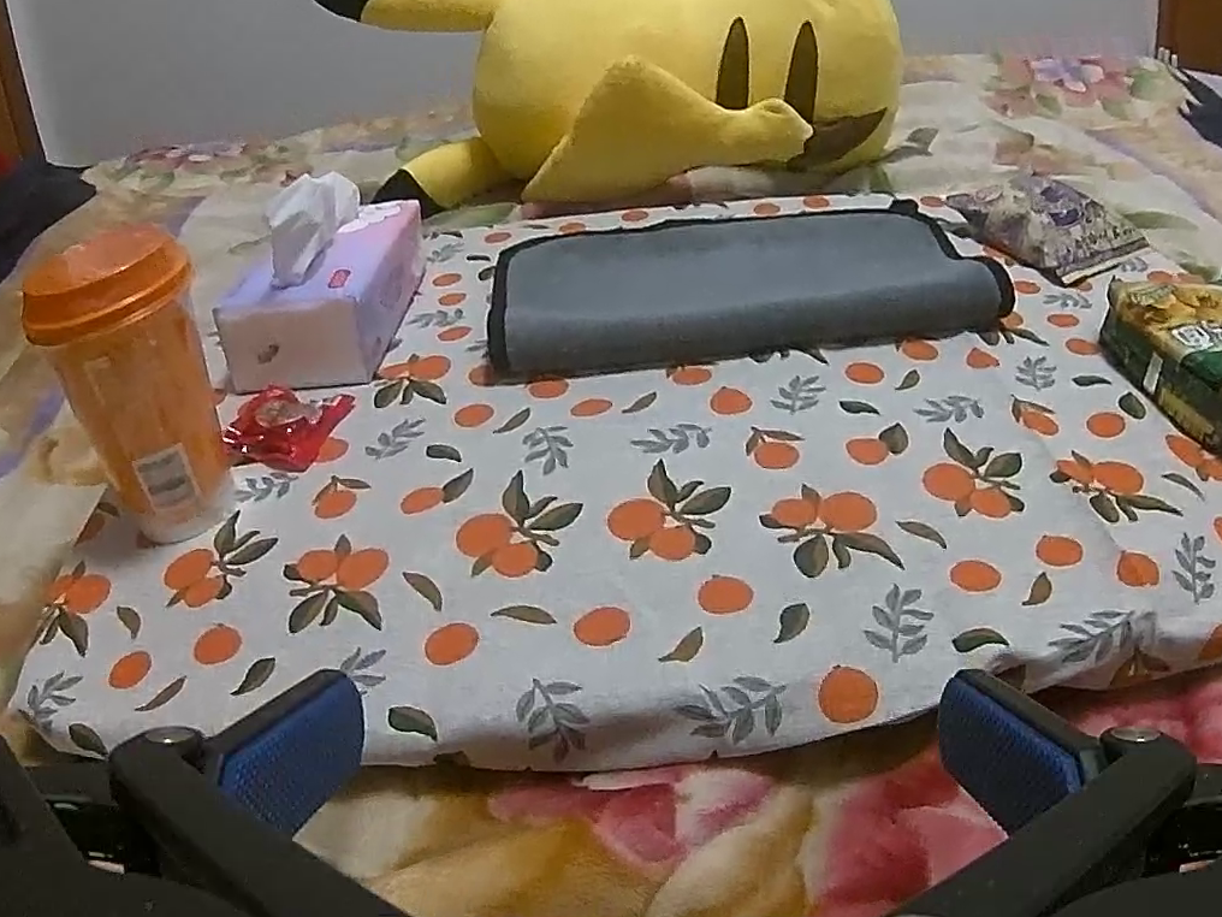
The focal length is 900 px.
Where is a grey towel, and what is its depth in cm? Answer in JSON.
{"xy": [746, 289], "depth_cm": 51.4}
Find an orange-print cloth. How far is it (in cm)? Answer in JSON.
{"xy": [707, 530], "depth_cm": 37.4}
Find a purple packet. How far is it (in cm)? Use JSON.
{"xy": [1050, 222], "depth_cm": 57.1}
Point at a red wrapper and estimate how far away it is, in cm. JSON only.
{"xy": [280, 420], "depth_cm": 44.3}
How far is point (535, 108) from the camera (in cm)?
69.9
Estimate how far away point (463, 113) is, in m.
1.016
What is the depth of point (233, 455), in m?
0.441
